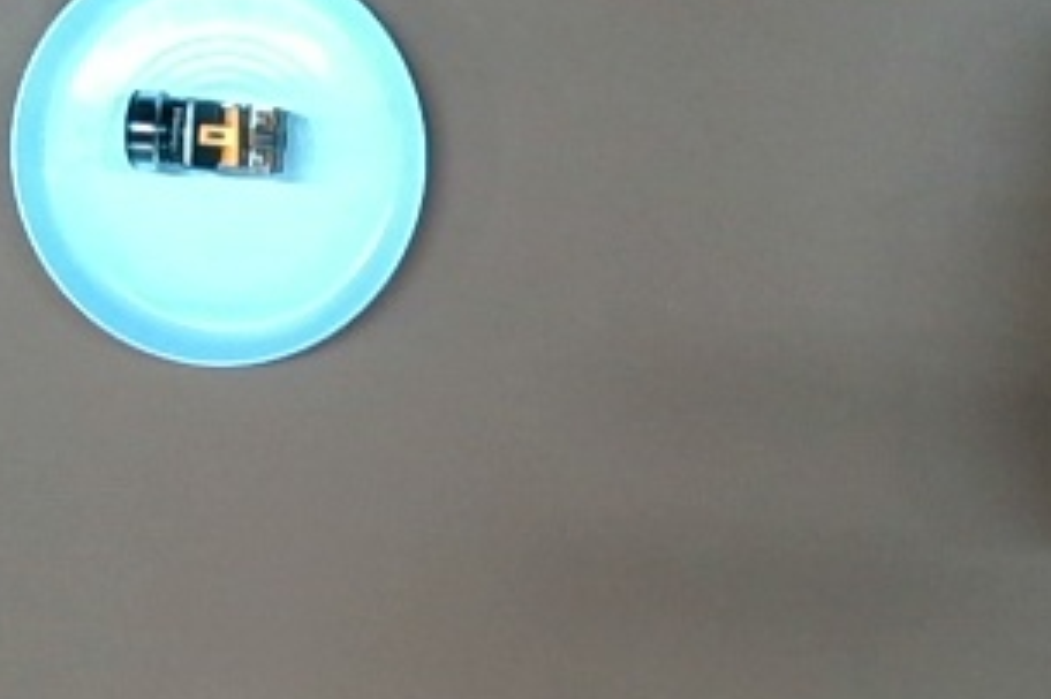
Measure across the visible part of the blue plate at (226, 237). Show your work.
Real size ≈ 18.6 cm
Opposite edges: (12, 153), (426, 153)
Size in pixels = 426 - 12 = 414 px
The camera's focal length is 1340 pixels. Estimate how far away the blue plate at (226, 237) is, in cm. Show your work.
Distance = focal length * real size / size in pixels = 1340 * 18.6 / 414 = 60.2 cm
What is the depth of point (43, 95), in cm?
59.9
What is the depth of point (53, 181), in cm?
60.9
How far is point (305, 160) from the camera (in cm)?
60.7
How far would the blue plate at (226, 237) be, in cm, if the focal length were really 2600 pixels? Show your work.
Distance = focal length * real size / size in pixels = 2600 * 18.6 / 414 = 116.8 cm
